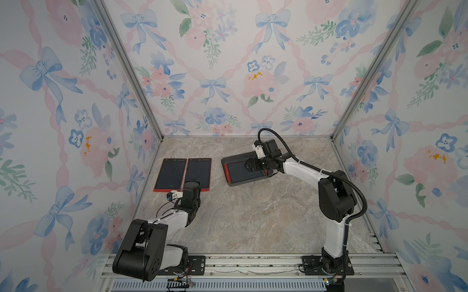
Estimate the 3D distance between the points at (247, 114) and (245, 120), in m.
0.053
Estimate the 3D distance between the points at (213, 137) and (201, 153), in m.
0.163
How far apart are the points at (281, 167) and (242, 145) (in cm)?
50.5
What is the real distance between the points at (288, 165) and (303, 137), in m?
0.638
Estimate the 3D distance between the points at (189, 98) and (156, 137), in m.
0.387
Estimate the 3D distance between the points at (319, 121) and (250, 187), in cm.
63.1
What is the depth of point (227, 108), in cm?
109.8
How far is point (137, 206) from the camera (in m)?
0.973
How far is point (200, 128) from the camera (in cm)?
121.8
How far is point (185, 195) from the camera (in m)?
0.711
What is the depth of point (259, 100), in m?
1.061
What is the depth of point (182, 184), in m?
1.001
